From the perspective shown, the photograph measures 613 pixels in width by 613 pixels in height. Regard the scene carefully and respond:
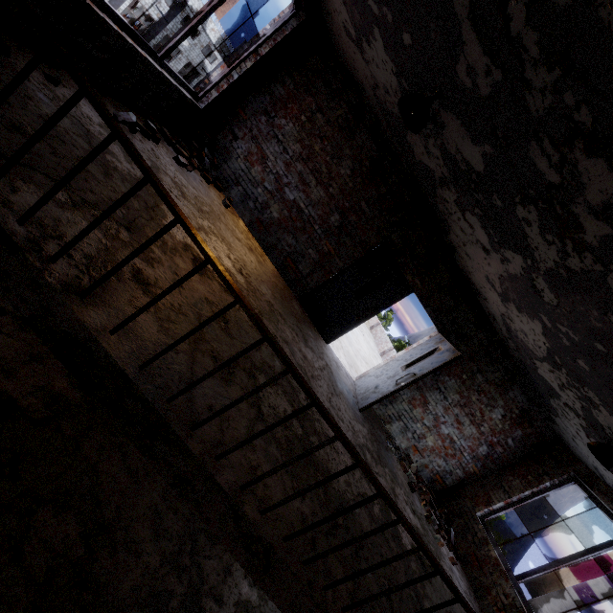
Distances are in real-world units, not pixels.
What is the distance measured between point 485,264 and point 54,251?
5.48 meters

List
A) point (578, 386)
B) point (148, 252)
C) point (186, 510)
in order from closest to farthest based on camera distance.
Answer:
point (148, 252)
point (578, 386)
point (186, 510)

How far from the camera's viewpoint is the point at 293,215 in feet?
20.8

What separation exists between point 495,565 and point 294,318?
6146 mm

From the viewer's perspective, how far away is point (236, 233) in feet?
18.0

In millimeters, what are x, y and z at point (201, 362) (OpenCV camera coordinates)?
(-847, 452, 2475)

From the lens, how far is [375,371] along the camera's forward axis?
692 centimetres

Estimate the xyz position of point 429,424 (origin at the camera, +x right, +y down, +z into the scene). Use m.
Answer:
(2.91, 2.80, 7.25)

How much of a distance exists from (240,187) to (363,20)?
336 cm

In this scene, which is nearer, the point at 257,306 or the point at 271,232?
the point at 257,306

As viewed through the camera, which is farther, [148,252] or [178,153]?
[178,153]

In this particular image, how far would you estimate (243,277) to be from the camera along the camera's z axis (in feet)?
14.8

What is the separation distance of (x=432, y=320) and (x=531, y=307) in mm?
2281

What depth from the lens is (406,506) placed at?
5.14 m

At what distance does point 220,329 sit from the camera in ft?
9.99

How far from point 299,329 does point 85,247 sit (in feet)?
12.4

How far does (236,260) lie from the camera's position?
4.66 metres

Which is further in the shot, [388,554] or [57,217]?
[388,554]

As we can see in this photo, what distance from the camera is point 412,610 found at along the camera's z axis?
10.6 ft

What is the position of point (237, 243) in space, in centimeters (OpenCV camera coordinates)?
(-117, -106, 518)

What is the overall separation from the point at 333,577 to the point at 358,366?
6.50m

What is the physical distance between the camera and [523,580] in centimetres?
560

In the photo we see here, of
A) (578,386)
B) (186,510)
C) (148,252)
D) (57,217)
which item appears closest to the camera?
(57,217)
